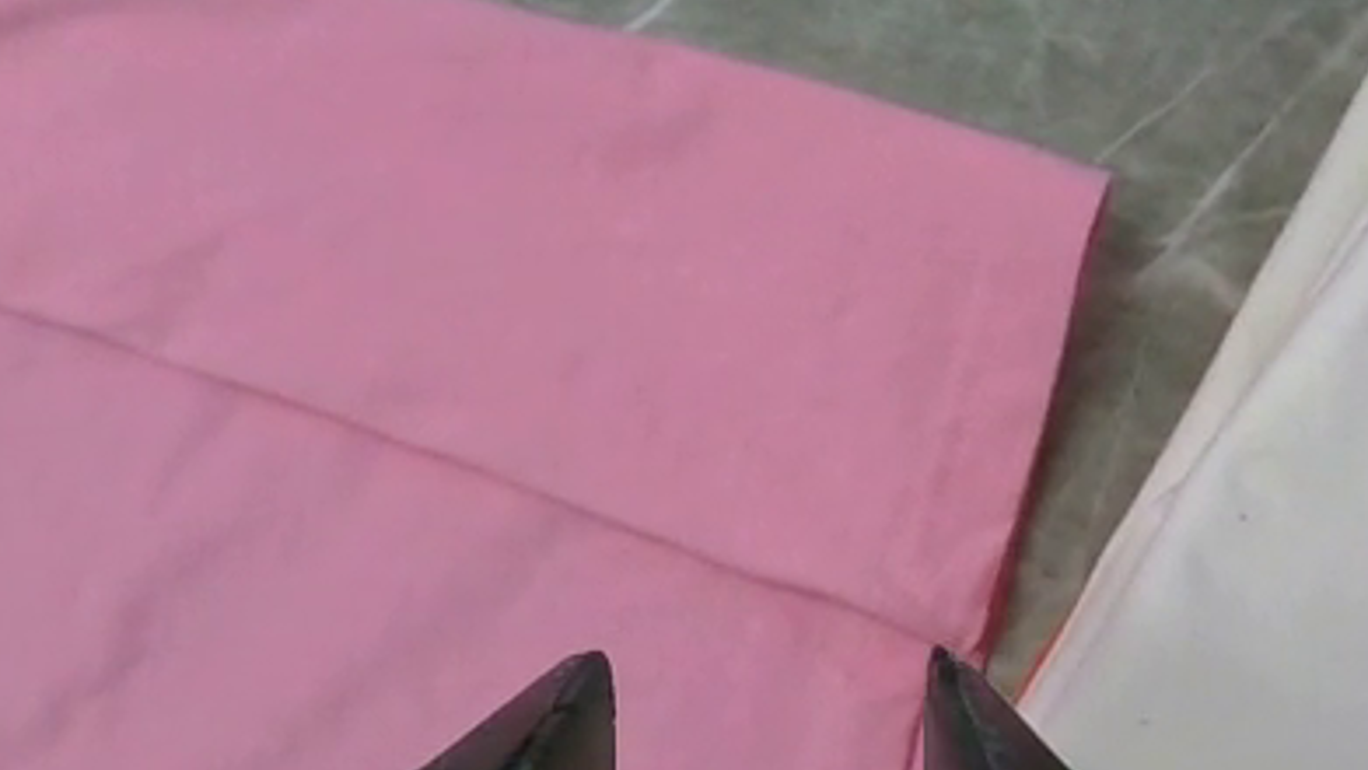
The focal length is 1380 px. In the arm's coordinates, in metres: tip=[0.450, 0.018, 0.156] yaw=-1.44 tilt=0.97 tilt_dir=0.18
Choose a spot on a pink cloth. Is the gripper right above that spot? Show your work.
Pink cloth: pixel (211, 355)
Going straight down, the gripper lands at: (836, 675)
Error right in the image ≈ -0.137 m
Error up in the image ≈ 0.069 m
Image right, in the arm's axes = (cos(yaw), sin(yaw)) = (cos(-1.44), sin(-1.44)) = (0.130, -0.991)
Image up, in the arm's axes = (-sin(yaw), cos(yaw)) = (0.991, 0.130)
Move = error right · image right + error up · image up = -0.137 · (0.130, -0.991) + 0.069 · (0.991, 0.130) = (0.051, 0.145) m
Target = tip + move = (0.450, 0.018) + (0.051, 0.145) = (0.501, 0.163) m
Length of the move = √(0.051² + 0.145²) = 0.154 m
Lined up (within 0.02 m)? 0.154 ≥ 0.02, so no
